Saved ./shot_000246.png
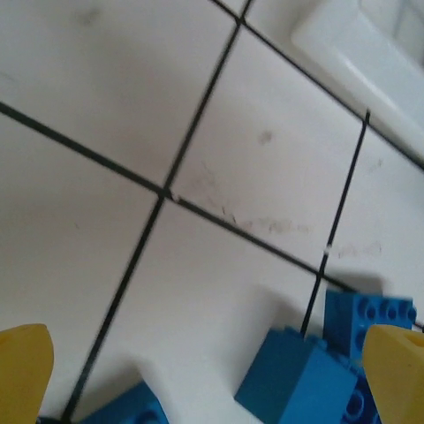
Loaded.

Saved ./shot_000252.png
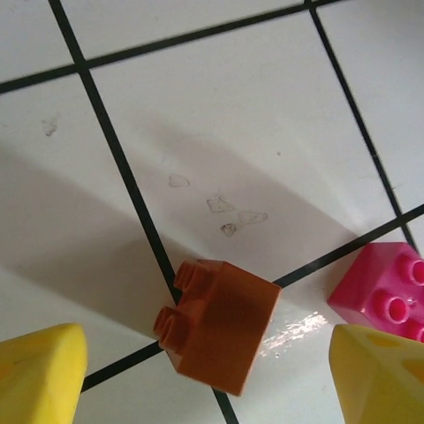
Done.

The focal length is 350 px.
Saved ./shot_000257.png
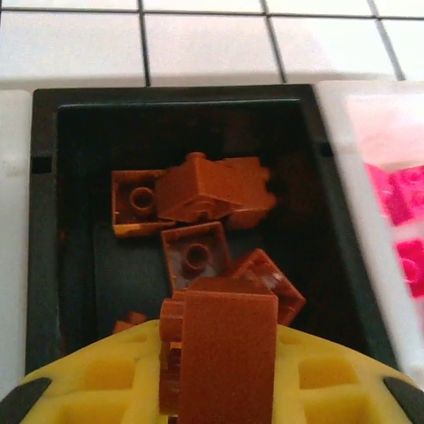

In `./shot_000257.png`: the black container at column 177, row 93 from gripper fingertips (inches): 4
